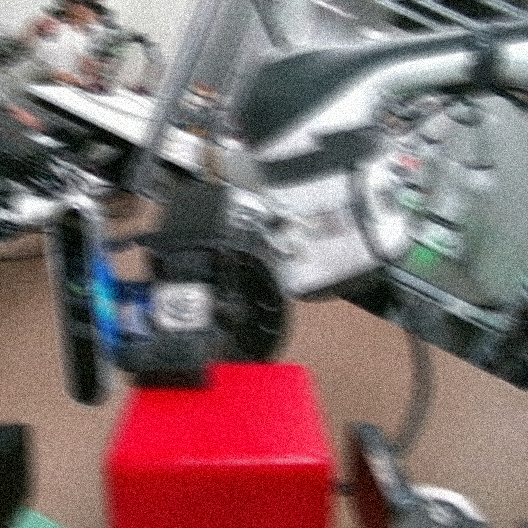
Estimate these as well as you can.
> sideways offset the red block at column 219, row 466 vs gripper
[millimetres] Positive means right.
9
